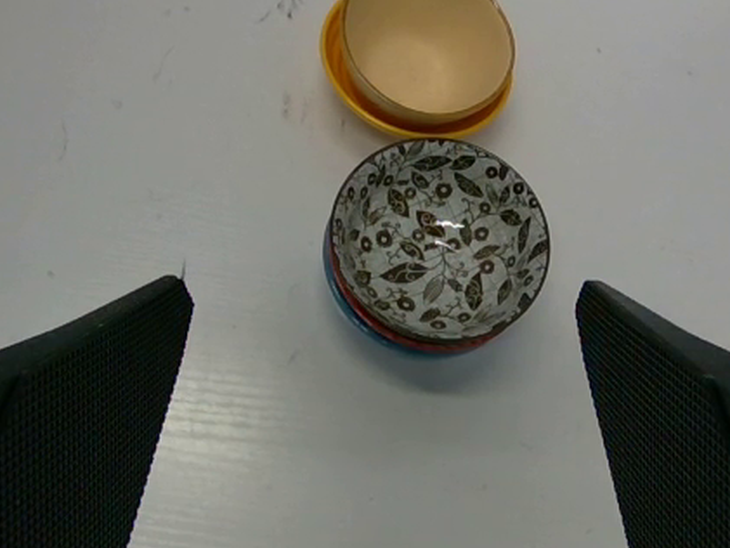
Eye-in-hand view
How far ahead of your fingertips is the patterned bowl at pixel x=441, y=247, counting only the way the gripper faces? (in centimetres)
approximately 16 cm
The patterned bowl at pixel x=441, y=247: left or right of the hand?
right
